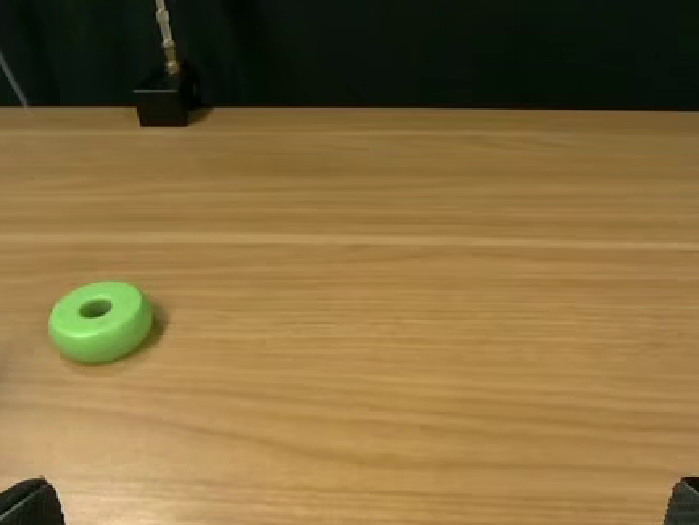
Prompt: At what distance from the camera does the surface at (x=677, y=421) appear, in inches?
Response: 11.3in

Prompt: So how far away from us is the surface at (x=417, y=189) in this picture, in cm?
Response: 47.8cm

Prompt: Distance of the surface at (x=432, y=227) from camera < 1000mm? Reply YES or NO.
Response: YES

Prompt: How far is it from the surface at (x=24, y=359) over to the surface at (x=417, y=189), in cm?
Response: 28.9cm

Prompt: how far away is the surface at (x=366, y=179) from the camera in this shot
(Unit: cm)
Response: 49.3cm

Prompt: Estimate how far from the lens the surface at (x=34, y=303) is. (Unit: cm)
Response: 37.8cm

